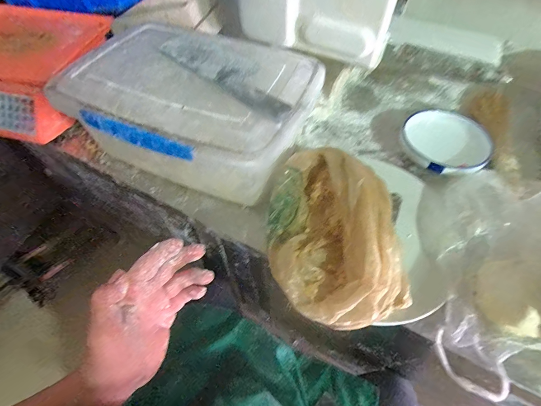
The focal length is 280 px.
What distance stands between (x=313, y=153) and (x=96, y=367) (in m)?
0.368

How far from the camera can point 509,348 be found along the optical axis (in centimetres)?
36.0

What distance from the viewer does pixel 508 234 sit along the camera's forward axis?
0.411 meters

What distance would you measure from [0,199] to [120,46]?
23.39 inches

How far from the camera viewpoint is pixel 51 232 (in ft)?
3.469

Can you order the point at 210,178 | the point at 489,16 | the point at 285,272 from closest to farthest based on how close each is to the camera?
the point at 285,272 < the point at 210,178 < the point at 489,16

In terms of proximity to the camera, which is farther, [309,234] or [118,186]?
[118,186]

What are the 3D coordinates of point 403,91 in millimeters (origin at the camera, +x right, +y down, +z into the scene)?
(328, -275, 693)

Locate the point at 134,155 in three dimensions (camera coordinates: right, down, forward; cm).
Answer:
(-25.4, -8.9, 52.5)

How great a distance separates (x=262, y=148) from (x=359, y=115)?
1.190 ft

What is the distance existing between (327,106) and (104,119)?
45.7 centimetres

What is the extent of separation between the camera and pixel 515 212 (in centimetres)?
41.6

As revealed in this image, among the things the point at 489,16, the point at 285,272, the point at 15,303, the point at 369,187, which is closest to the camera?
the point at 285,272

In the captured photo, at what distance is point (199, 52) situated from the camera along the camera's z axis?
18.92 inches

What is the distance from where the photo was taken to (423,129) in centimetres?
55.7

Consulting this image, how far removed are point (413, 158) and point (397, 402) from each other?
1.583ft

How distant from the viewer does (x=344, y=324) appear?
339mm

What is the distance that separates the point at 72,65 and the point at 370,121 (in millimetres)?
576

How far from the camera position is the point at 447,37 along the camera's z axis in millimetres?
638

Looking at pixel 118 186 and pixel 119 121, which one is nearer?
pixel 119 121

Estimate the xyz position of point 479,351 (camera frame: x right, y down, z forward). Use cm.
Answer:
(26.9, 19.2, 36.3)

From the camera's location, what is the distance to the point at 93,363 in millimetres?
241

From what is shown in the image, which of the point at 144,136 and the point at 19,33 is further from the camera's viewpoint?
the point at 19,33
